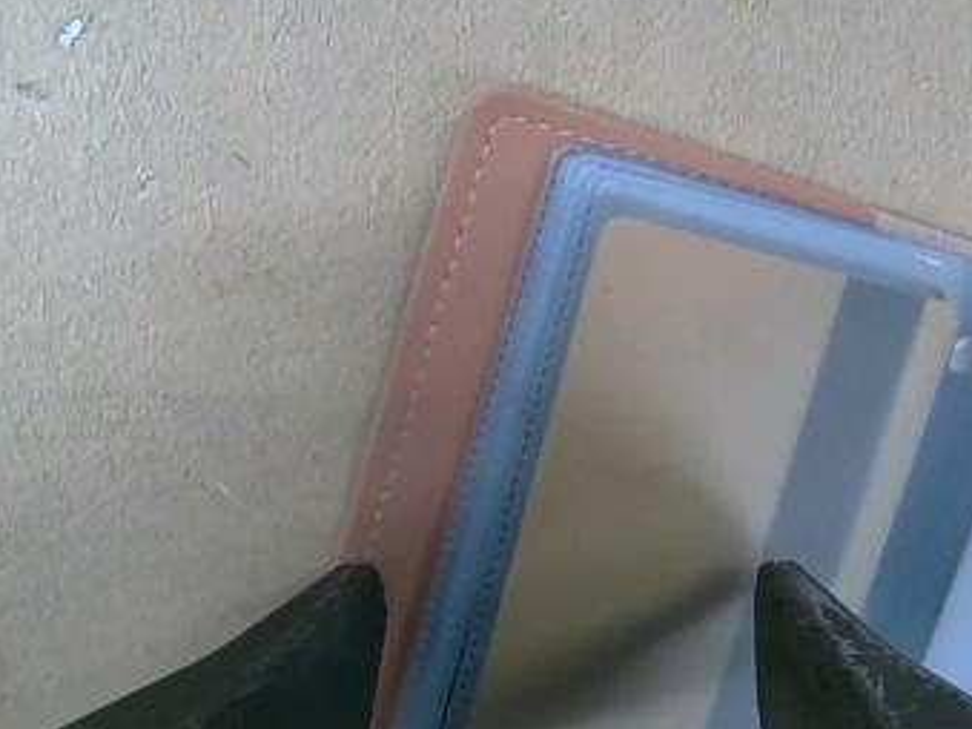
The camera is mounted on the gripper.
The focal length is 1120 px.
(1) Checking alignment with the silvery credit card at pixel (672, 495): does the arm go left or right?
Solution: That's right.
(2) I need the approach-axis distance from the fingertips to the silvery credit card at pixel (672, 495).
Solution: 1.6 centimetres along the approach axis.
